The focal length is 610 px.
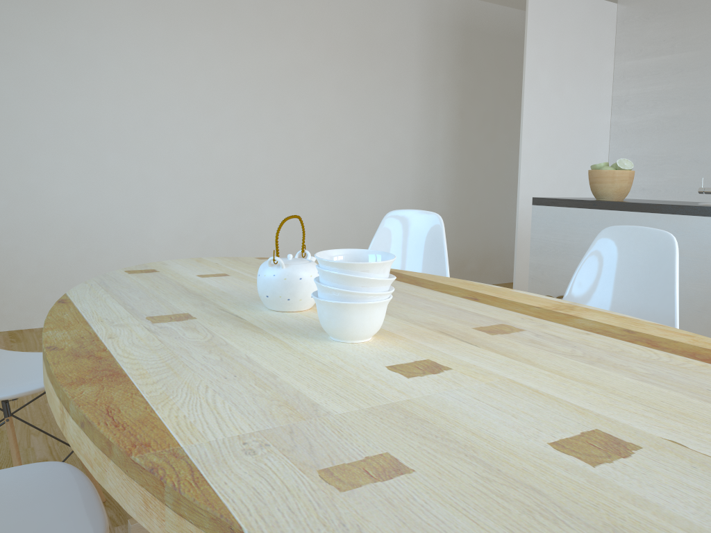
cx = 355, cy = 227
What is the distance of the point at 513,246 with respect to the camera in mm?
6235

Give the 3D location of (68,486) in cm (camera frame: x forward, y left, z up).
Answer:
(109, 51, -46)

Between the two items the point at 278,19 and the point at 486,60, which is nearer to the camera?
the point at 278,19

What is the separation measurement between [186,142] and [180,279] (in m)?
2.85

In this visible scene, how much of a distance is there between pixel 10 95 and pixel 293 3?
2.11 m

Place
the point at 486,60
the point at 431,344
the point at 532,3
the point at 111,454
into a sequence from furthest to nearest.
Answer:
the point at 486,60 → the point at 532,3 → the point at 431,344 → the point at 111,454

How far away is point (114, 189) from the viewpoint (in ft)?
13.7

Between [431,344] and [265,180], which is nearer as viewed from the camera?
[431,344]

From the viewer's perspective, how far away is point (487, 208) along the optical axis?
6005 millimetres

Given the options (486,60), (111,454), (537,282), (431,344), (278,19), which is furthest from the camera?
(486,60)

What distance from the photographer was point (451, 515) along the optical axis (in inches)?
21.7

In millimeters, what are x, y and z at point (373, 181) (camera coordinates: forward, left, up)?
(5276, -158, 397)

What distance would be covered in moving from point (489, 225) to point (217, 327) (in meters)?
5.08

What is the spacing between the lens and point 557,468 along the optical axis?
65 cm

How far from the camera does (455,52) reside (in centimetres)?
563

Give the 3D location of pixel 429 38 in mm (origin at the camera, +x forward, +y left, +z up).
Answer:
(5459, -657, 1682)

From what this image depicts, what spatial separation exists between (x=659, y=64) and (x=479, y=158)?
1.85 m

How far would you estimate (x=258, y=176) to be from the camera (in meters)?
4.71

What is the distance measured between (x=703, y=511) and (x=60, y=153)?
163 inches

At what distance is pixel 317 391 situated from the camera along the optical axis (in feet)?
2.83

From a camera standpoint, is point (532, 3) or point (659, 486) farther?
point (532, 3)

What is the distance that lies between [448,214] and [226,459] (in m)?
5.21

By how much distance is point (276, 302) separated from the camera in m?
1.34
